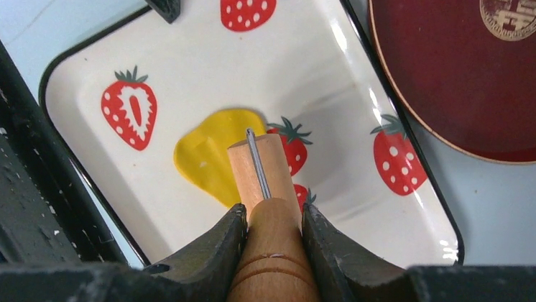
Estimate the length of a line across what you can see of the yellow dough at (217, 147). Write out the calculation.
Real size ≈ 7.6 cm
Endpoints: (202, 189), (231, 109)
Size in pixels = √((231 − 202)² + (189 − 109)²) = 85 px
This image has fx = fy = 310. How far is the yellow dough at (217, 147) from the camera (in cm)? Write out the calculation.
Depth = focal length × real size ÷ size in pixels = 310 × 7.6 ÷ 85 = 27.7 cm
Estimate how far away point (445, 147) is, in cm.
30.2
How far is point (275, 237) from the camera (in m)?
0.102
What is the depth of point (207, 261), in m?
0.080
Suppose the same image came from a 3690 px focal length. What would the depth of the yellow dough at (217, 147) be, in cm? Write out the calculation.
Depth = focal length × real size ÷ size in pixels = 3690 × 7.6 ÷ 85 = 329.9 cm
